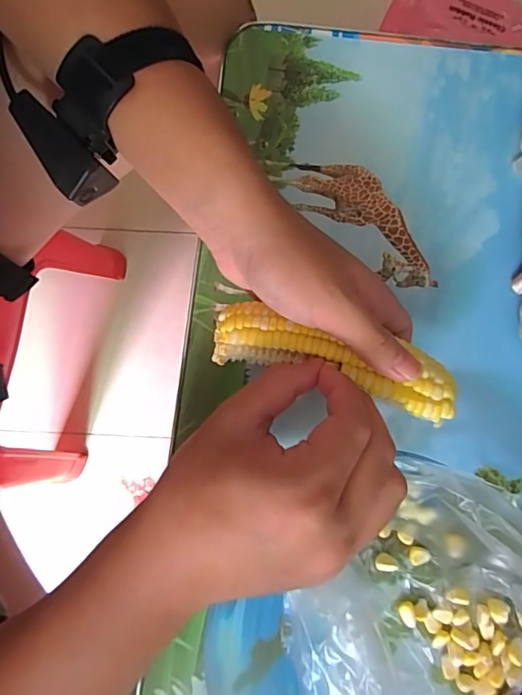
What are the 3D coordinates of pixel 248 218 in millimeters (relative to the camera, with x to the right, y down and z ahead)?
(-6, -67, 242)

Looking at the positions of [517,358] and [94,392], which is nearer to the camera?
[517,358]

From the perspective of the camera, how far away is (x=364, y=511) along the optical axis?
0.715ft

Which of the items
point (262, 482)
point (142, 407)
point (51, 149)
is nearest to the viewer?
point (262, 482)

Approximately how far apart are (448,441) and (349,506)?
0.13 m

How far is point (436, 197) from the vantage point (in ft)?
1.08

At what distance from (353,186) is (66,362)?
0.64 m

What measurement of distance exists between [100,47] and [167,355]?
608 mm

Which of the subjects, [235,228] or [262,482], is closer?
[262,482]

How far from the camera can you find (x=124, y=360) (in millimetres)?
828

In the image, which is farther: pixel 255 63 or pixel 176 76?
pixel 255 63

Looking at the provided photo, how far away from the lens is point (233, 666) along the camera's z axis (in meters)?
0.32

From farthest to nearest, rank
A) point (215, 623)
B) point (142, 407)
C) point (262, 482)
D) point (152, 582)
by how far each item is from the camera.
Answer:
point (142, 407), point (215, 623), point (152, 582), point (262, 482)

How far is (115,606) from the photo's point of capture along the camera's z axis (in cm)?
22.3

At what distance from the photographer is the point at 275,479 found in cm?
20.2

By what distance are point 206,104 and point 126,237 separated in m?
0.63

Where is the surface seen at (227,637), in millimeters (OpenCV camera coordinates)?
(-19, 163, 314)

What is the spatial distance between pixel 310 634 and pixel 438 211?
0.27 meters

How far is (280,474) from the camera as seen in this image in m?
0.20

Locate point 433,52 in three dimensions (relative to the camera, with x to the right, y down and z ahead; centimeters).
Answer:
(13.0, -22.4, 33.6)

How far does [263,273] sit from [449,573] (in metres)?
0.21

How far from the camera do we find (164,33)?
0.819 ft

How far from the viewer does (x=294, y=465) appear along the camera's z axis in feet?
0.67
